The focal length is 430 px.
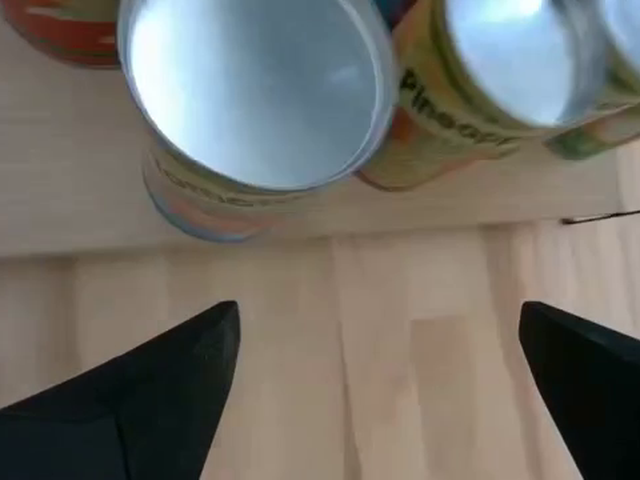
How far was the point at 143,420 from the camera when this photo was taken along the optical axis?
6.5cm

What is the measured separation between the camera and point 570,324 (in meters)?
0.085

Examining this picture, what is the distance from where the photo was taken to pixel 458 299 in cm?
28.5

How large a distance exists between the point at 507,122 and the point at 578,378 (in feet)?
0.307

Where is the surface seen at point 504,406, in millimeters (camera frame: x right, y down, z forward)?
(127, 114, 288)

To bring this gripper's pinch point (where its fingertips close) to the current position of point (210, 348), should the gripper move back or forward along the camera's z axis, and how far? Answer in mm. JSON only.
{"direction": "back", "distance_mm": 22}

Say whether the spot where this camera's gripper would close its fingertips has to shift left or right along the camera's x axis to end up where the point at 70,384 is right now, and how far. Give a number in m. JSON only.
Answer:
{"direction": "left", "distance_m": 0.054}

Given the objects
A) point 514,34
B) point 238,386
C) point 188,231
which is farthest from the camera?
point 238,386

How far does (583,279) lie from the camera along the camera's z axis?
0.328m

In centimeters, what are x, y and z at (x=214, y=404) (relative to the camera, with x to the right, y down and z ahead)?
(-2.2, 3.4, 9.0)

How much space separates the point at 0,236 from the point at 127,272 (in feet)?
0.189

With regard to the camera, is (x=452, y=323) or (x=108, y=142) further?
(x=452, y=323)

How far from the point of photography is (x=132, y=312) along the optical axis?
8.62 inches

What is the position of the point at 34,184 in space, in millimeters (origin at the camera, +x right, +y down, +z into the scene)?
(-115, -22, 179)

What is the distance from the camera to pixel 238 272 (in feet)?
0.783

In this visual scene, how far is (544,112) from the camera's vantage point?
0.480 feet

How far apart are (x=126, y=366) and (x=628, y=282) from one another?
40.1 centimetres

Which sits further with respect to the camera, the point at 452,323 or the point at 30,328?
the point at 452,323

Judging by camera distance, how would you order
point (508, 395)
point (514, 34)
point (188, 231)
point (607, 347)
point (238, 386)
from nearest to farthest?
point (607, 347) < point (514, 34) < point (188, 231) < point (238, 386) < point (508, 395)

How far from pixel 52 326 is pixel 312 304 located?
128 millimetres

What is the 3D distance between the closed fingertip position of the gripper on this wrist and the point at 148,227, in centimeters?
12.6

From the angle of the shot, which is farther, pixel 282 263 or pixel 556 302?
pixel 556 302

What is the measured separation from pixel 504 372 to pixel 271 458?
0.548 feet

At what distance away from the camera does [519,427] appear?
0.951 feet

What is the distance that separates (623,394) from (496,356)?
9.36 inches

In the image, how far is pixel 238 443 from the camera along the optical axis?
227 mm

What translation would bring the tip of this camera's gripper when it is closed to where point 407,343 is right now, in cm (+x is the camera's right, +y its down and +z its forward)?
(3.8, 4.6, 16.0)
